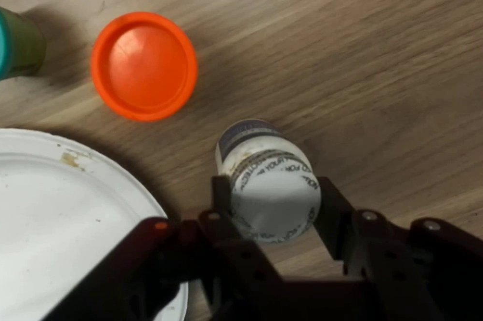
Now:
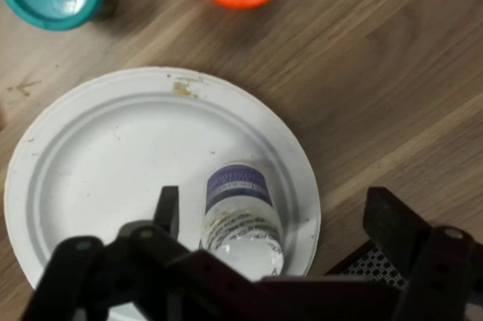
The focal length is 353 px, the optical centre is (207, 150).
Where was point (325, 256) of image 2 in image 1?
out of view
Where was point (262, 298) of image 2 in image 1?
on the gripper
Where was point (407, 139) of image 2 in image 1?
[287, 256]
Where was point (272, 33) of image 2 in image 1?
[183, 131]
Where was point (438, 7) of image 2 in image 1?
[334, 150]
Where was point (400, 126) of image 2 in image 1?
[283, 243]
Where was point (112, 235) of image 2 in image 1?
out of view
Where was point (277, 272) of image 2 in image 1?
out of view
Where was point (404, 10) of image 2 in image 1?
[304, 144]
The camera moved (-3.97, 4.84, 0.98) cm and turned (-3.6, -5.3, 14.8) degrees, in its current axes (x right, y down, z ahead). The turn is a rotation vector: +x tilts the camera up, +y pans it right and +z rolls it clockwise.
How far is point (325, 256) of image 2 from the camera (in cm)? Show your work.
Match in image 1: out of view, so can't triangulate
Estimated depth ≈ 27.2 cm
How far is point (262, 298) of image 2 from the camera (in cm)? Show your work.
Match in image 1: it moves with the camera, so can't triangulate
Estimated depth ≈ 7.8 cm
